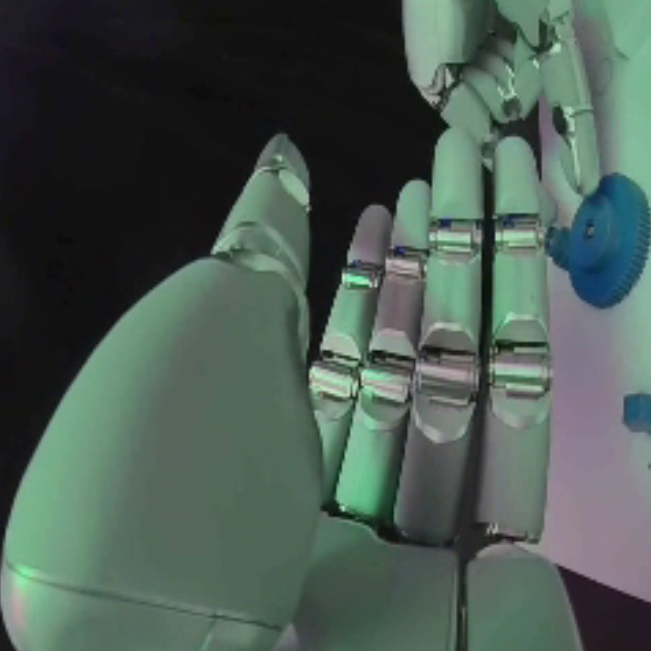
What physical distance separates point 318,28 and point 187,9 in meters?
0.301

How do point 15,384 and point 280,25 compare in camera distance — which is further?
point 280,25

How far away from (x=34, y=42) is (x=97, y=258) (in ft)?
1.944

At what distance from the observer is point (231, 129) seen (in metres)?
0.624

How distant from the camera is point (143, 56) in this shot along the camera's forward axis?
64.3cm

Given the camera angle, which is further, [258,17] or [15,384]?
[258,17]

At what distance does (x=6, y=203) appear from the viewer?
577 mm

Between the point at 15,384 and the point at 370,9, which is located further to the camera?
the point at 370,9

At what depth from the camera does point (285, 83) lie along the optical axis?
2.120 feet

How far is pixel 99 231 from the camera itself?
58.2 cm

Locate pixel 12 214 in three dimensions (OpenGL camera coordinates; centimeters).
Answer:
(-64.3, 17.9, -57.4)

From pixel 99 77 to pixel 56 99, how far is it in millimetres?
116

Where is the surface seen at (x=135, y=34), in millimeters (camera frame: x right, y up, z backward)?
(-409, 525, -652)

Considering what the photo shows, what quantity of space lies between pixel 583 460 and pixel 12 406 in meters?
0.796

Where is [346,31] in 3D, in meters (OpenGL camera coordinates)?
(0.058, 0.482, -0.676)

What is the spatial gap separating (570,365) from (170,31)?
84.3cm

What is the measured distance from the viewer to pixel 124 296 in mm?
567

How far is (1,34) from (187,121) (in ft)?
2.381

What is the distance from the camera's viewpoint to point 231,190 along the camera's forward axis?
1.984 feet

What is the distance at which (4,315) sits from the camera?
544 mm

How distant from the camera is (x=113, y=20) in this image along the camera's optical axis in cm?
65.7
